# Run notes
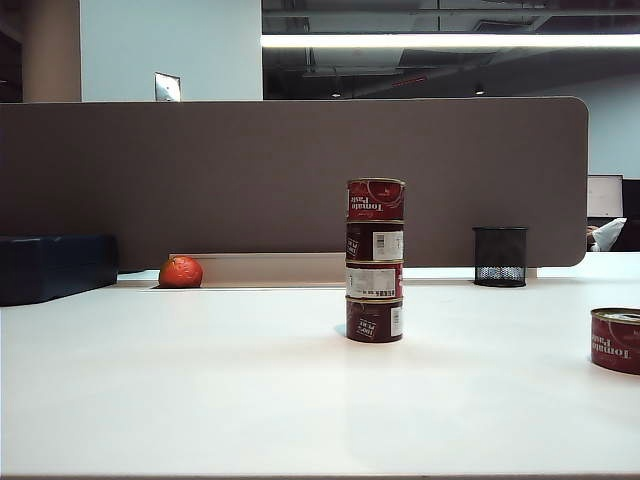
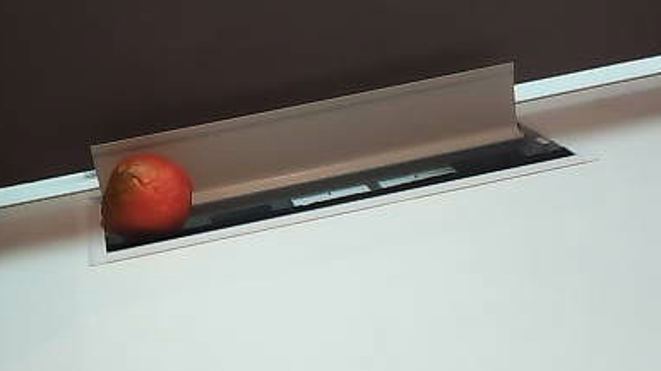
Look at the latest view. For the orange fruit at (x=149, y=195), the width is 6.8 centimetres.
